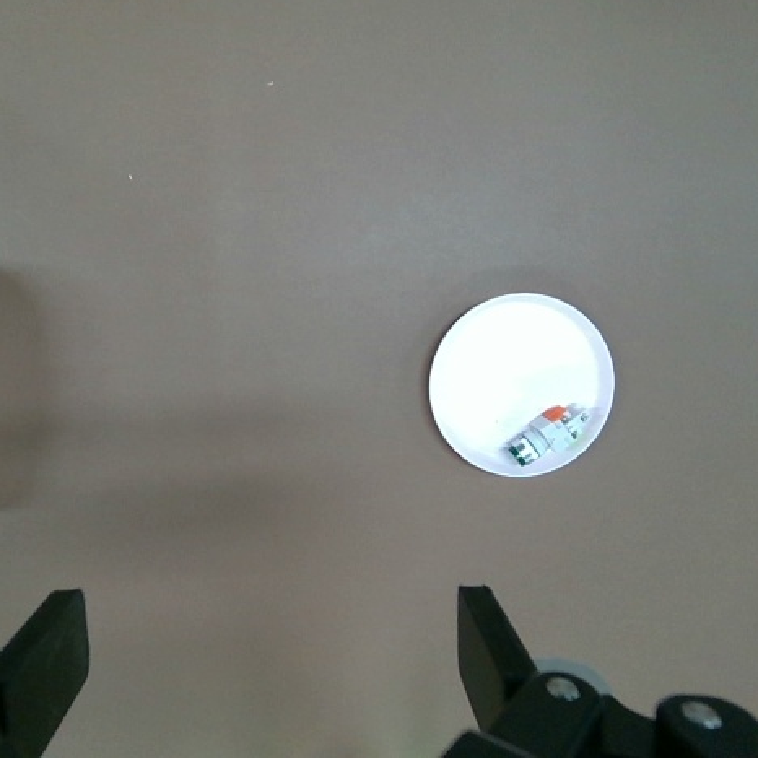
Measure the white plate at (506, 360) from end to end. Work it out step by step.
Real size ≈ 18.6 cm
Opposite edges: (428, 385), (614, 385)
Size in pixels = 614 − 428 = 186 px
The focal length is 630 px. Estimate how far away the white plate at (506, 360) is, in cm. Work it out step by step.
Depth = focal length × real size ÷ size in pixels = 630 × 18.6 ÷ 186 = 63.0 cm
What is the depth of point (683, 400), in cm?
64.1
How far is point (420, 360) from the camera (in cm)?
64.3
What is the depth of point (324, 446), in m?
0.653
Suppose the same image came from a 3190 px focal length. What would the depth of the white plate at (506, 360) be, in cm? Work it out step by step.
Depth = focal length × real size ÷ size in pixels = 3190 × 18.6 ÷ 186 = 319.0 cm
